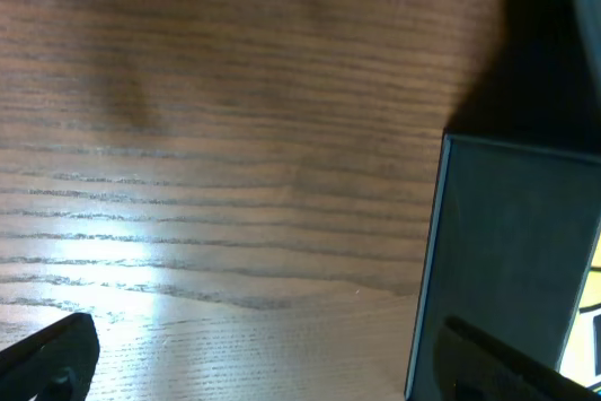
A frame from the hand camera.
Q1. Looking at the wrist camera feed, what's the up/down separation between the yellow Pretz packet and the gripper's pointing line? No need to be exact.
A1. 0.05 m down

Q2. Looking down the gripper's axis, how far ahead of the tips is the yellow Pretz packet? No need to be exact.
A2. 0.03 m

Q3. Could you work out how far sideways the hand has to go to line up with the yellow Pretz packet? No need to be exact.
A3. 0.13 m to the right

